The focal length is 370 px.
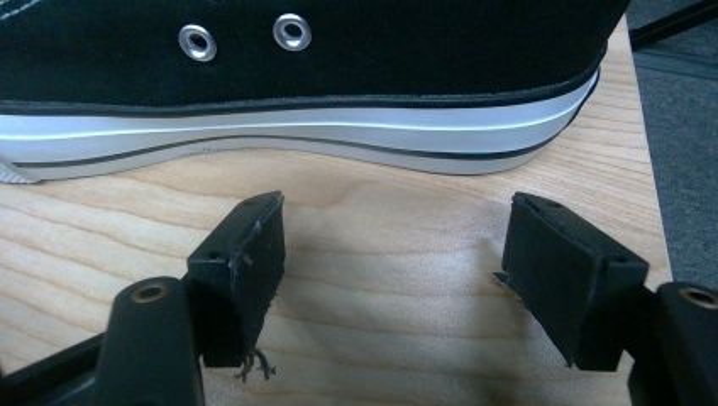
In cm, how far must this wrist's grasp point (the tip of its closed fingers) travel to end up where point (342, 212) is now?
1.5

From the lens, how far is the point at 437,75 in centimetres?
9.0

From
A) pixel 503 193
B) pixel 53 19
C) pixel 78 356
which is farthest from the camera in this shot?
pixel 503 193

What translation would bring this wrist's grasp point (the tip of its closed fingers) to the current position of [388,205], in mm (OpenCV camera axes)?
(1, -8, 3)

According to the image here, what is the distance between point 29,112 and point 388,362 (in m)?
0.116

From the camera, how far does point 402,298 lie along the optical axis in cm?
10.2

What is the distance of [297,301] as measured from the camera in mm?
102

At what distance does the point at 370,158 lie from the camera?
0.395ft

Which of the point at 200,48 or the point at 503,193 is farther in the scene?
the point at 503,193

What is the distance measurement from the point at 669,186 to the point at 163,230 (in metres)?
1.038

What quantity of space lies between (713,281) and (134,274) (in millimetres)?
980

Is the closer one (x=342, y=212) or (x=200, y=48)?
(x=200, y=48)

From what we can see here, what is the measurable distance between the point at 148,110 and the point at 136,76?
0.010 meters

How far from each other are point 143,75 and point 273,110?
0.033m

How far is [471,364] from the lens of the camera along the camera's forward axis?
0.306 feet

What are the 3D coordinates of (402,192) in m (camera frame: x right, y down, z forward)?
(0.014, -0.004, 0.118)

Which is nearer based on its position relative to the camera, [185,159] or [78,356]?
[78,356]

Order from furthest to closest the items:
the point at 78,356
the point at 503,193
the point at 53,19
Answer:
the point at 503,193
the point at 53,19
the point at 78,356

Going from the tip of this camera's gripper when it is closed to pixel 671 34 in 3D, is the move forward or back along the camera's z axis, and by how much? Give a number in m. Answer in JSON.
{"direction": "forward", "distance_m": 0.897}

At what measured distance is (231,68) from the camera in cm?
9.0

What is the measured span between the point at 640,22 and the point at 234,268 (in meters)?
1.384

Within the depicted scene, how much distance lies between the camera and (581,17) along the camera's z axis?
8.0 cm

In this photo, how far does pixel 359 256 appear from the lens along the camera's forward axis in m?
0.108

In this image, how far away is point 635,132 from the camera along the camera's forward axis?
0.415 feet

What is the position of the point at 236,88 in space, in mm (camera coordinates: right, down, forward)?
(-31, -30, 95)

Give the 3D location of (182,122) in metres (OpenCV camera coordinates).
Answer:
(-0.050, -0.023, 0.105)

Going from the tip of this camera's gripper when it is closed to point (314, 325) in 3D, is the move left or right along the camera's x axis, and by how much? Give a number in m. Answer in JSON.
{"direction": "left", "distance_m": 0.021}
